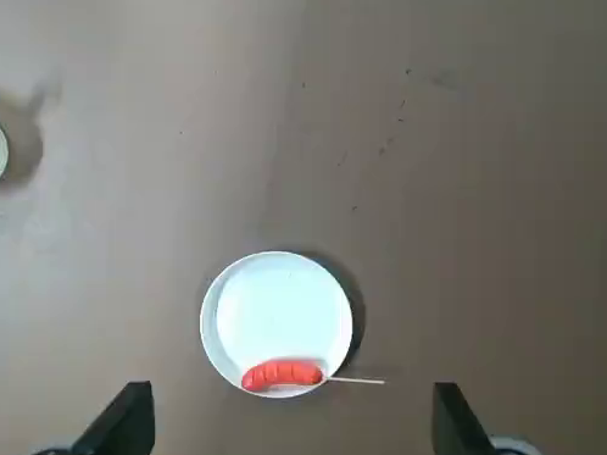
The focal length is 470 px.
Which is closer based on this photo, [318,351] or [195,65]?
[195,65]

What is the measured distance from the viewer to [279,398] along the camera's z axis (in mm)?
602

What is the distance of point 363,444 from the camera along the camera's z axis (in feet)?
1.989

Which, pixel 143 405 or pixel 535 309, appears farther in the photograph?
pixel 535 309

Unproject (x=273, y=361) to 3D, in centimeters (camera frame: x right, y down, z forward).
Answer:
(-3.6, 16.4, 58.2)

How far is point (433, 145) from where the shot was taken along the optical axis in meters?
0.551

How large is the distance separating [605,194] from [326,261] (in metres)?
0.345

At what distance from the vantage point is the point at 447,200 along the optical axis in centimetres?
55.9

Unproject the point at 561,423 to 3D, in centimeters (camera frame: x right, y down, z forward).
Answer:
(33.0, 25.1, 58.9)

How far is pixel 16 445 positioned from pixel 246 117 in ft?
1.696

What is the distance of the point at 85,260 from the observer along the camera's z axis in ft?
1.932

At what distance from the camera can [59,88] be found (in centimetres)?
56.2

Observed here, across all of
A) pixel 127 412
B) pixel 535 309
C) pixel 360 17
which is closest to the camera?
pixel 127 412

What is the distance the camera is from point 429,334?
582 mm

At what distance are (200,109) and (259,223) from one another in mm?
151

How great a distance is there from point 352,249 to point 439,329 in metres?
0.148

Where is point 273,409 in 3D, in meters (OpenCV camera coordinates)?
(-0.038, 0.231, 0.605)

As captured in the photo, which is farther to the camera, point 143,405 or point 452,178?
point 452,178

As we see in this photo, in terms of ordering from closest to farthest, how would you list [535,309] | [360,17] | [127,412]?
1. [127,412]
2. [360,17]
3. [535,309]

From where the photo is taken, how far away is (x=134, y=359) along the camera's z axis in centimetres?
60.4

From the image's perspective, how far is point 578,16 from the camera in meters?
0.523

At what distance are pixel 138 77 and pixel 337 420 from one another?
486 mm

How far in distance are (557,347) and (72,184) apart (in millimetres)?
629
